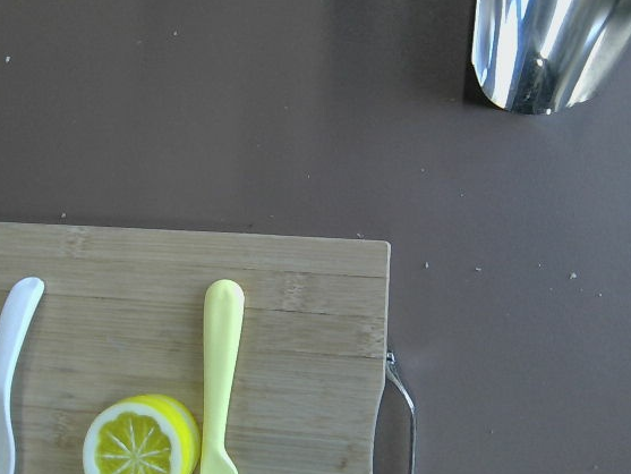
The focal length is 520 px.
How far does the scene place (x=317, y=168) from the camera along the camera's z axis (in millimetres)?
314

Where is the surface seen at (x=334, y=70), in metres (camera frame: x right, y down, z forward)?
(0.012, -0.100, 0.313)

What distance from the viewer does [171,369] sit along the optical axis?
0.304 meters

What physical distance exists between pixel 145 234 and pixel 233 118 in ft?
0.287

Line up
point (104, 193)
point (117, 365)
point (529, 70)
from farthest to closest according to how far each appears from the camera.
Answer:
point (104, 193) > point (117, 365) > point (529, 70)

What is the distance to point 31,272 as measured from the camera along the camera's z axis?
12.39 inches

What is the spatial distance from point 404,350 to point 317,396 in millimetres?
57

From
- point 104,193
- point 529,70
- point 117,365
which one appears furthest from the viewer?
point 104,193

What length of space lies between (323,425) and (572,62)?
240 mm

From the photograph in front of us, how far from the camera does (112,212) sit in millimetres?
327

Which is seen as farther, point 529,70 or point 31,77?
point 31,77

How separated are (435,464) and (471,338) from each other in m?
0.075

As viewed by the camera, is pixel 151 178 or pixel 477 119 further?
pixel 151 178

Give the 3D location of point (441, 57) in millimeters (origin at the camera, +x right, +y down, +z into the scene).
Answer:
(74, -106, 306)

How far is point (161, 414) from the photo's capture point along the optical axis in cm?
28.4

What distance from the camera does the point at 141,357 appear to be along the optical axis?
0.306 m

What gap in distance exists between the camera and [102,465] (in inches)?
11.29

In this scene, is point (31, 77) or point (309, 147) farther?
point (31, 77)

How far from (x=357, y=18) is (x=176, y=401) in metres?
0.248

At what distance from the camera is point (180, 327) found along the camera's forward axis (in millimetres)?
304

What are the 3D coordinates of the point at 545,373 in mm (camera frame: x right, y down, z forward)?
(130, 77, 298)

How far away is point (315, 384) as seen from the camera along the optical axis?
0.295 m

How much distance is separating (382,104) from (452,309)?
4.98 inches
